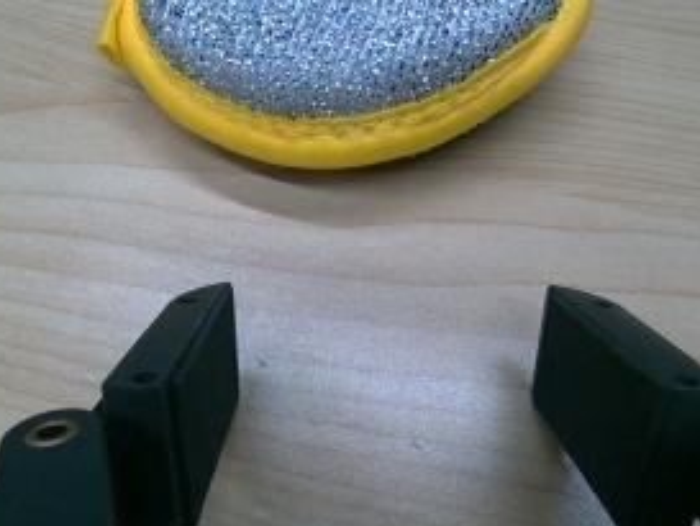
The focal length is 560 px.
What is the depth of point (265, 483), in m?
0.10
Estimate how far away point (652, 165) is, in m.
0.14
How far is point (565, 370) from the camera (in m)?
0.09
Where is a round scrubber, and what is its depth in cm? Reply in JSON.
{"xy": [321, 83], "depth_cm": 11.1}
